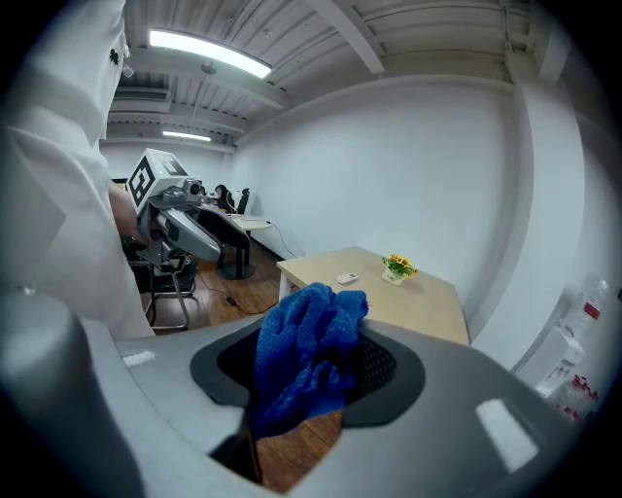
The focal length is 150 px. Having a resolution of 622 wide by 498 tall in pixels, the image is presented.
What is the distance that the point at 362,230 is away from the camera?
1.464 metres

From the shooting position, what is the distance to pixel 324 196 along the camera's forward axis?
173.9 centimetres

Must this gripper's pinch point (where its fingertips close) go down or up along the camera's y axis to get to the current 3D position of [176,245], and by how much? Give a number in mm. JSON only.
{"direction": "up", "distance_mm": 54}

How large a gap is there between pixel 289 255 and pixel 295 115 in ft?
7.486

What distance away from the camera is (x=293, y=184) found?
209.4cm

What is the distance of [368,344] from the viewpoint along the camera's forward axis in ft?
0.223

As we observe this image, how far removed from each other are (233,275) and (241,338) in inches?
77.73

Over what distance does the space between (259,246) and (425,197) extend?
282.9 cm

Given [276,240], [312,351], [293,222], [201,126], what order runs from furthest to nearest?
1. [201,126]
2. [276,240]
3. [293,222]
4. [312,351]

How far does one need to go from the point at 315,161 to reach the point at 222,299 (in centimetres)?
196.1

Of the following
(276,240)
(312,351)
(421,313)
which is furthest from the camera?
(276,240)

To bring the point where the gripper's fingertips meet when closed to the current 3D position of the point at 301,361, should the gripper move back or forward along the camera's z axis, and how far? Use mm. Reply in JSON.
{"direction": "back", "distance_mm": 39}

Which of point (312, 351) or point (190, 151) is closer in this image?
point (312, 351)

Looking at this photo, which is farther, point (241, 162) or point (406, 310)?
point (241, 162)

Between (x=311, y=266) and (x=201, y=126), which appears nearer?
(x=311, y=266)

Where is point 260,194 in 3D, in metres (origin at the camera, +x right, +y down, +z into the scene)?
(-0.999, -1.040, 2.754)

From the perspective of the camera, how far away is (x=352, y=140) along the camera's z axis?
138.0cm

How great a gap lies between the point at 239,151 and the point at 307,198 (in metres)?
3.099

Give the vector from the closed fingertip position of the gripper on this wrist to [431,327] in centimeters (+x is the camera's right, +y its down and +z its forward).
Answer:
(50.3, 28.0, 35.0)

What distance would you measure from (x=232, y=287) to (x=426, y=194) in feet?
7.108

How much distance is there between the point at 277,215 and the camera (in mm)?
2442

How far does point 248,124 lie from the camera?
278.4cm

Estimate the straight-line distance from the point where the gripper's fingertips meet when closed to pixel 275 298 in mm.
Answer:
1599

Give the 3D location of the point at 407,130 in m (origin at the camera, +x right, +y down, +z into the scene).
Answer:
(0.881, -1.053, 0.990)

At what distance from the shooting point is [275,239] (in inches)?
100.40

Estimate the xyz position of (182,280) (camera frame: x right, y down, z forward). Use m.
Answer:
(-0.940, 0.251, 0.855)

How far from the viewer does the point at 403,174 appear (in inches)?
43.55
